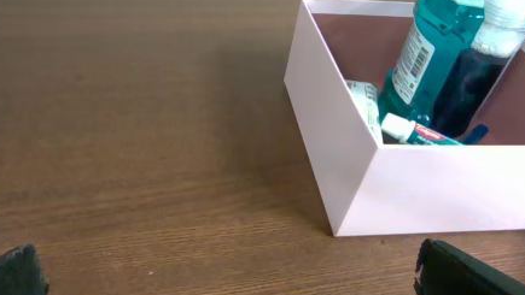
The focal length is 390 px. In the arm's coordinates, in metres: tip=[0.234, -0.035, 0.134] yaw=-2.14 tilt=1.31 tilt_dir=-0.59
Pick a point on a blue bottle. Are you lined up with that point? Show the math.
Blue bottle: at (449, 4)
Going straight down, the gripper lands: below the picture
Gap right in the picture ≈ 0.158 m
Gap up in the picture ≈ 0.223 m
Picture right, in the arm's axes = (cos(yaw), sin(yaw)) = (cos(-2.14), sin(-2.14)) = (-0.539, -0.842)
Picture up, in the arm's axes = (-sin(yaw), cos(yaw)) = (0.842, -0.539)
Move = gap right * picture right + gap up * picture up = 0.158 * (-0.539, -0.842) + 0.223 * (0.842, -0.539) = (0.103, -0.253) m
New position = tip + move = (0.234, -0.035) + (0.103, -0.253) = (0.337, -0.288) m
Distance to move = sqrt(0.103^2 + (-0.253)^2) = 0.273 m
Lined up (within 0.02 m)? 0.273 >= 0.02, so no
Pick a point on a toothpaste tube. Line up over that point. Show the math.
Toothpaste tube: at (412, 133)
Going straight down, the gripper lands: below the picture
Gap right in the picture ≈ 0.154 m
Gap up in the picture ≈ 0.189 m
Picture right, in the arm's axes = (cos(yaw), sin(yaw)) = (cos(-2.14), sin(-2.14)) = (-0.539, -0.842)
Picture up, in the arm's axes = (-sin(yaw), cos(yaw)) = (0.842, -0.539)
Move = gap right * picture right + gap up * picture up = 0.154 * (-0.539, -0.842) + 0.189 * (0.842, -0.539) = (0.076, -0.232) m
New position = tip + move = (0.234, -0.035) + (0.076, -0.232) = (0.310, -0.267) m
Distance to move = sqrt(0.076^2 + (-0.232)^2) = 0.244 m
Lined up to begin with (within 0.02 m)? 0.244 >= 0.02, so no
